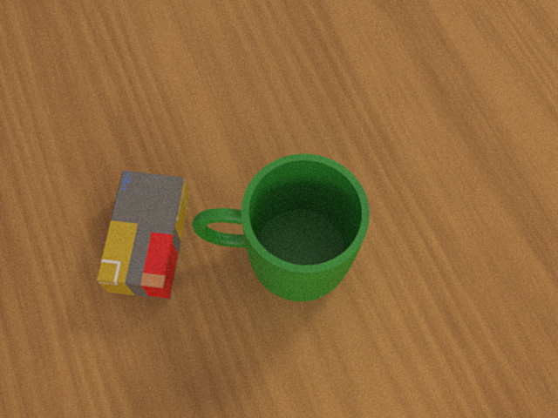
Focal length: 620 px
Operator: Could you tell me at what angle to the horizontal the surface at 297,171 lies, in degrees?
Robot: 90
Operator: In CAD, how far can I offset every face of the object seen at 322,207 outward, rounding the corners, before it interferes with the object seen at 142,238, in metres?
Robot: 0.017
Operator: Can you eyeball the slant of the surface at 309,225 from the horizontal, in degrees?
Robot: 0
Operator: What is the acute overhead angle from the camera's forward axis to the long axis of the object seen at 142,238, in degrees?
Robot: 5
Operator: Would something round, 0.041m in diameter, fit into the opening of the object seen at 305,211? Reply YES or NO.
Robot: YES
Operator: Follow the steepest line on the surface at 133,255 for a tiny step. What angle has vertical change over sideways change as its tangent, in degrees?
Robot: 0
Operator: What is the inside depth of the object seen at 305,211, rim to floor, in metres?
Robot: 0.081
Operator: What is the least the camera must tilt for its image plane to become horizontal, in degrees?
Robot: 22
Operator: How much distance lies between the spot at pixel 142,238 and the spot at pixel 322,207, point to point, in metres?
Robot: 0.136
